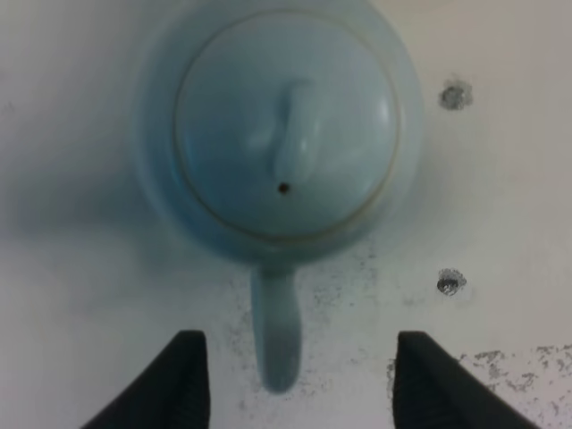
the teapot at (286,134) distance from fingertips: 5.0 centimetres.
